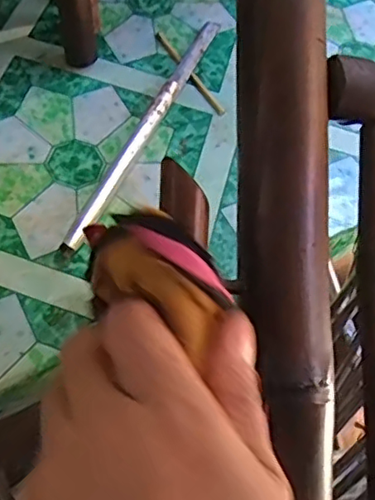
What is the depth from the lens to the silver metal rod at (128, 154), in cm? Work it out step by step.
Opposite edges: (216, 22), (63, 255)
Real span across the view ≈ 19.8 cm
Span in pixels = √((216 - 63)² + (255 - 22)²) = 279 px
Focal length ≈ 590 px
Depth = focal length · real span / span in pixels = 590 · 19.8 / 279 = 41.9 cm
